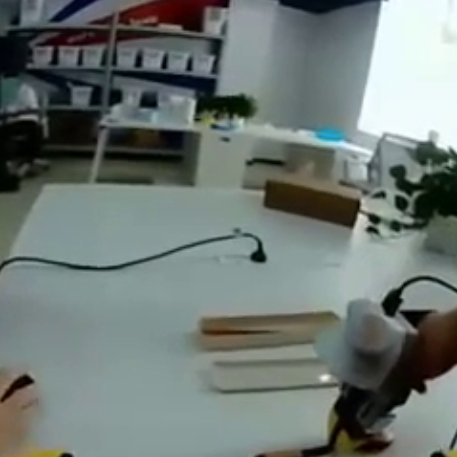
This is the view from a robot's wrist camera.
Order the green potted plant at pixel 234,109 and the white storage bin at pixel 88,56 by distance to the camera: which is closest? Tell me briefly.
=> The green potted plant, by the look of it.
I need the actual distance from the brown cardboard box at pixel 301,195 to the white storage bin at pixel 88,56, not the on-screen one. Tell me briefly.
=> It's about 552 centimetres.
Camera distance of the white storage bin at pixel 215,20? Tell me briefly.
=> I'd estimate 526 centimetres.
